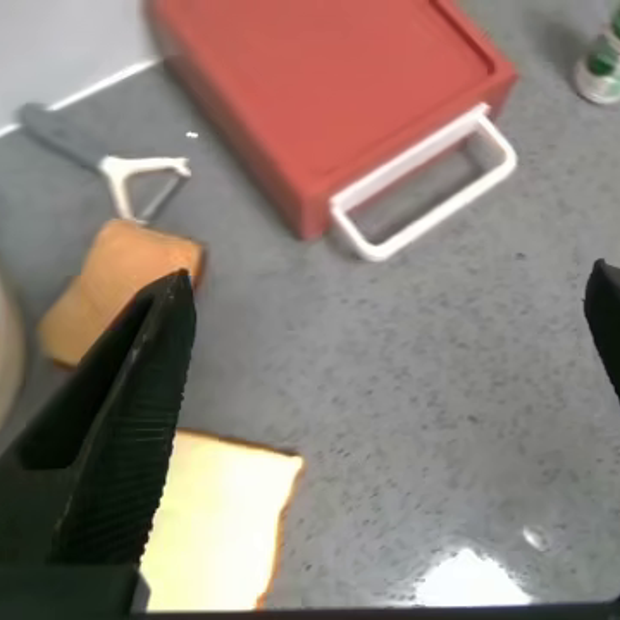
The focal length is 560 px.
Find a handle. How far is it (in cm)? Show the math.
Location: (472, 123)
Opposite edges: (403, 151), (445, 218)
Size in the image = √((445 − 403)² + (218 − 151)²) = 79 px
Real size ≈ 5.8 cm
Distance from the camera = focal length × real size / size in the image = 560 × 5.8 / 79 = 41.1 cm
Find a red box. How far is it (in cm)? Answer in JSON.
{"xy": [334, 83], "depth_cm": 41.0}
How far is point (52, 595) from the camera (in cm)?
5.9
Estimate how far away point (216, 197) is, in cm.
45.2
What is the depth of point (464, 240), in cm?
45.8
